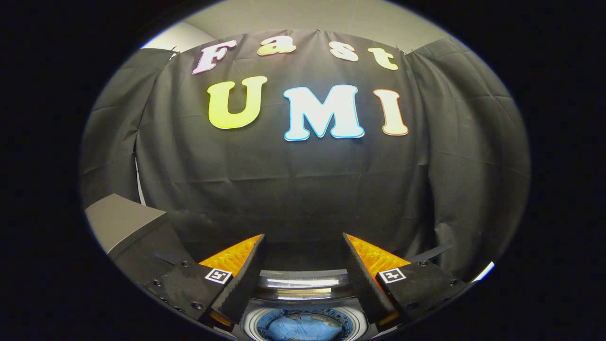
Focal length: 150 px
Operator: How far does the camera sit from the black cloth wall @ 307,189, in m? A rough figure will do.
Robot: 0.71 metres
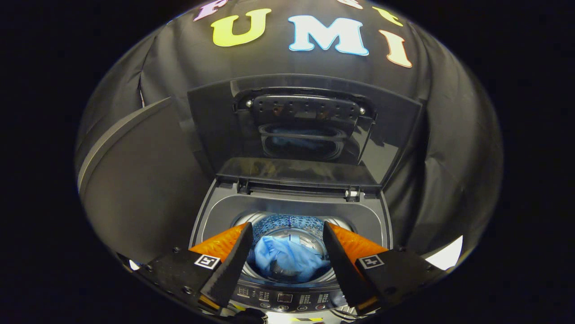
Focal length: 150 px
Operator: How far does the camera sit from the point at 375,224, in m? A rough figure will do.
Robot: 0.25 metres
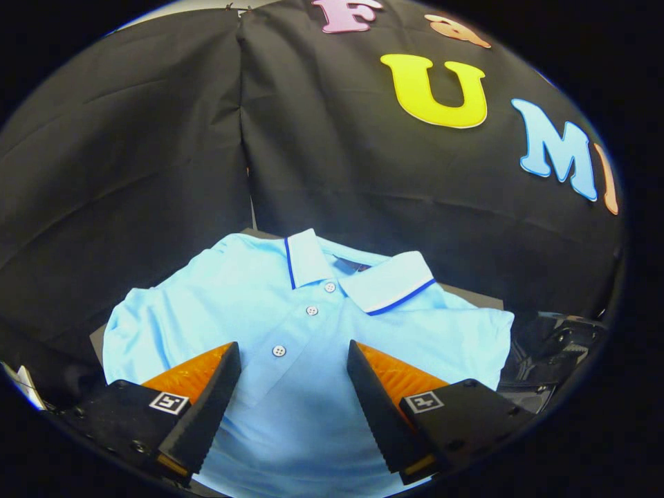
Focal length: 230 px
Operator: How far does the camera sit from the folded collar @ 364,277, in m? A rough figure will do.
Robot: 0.21 metres
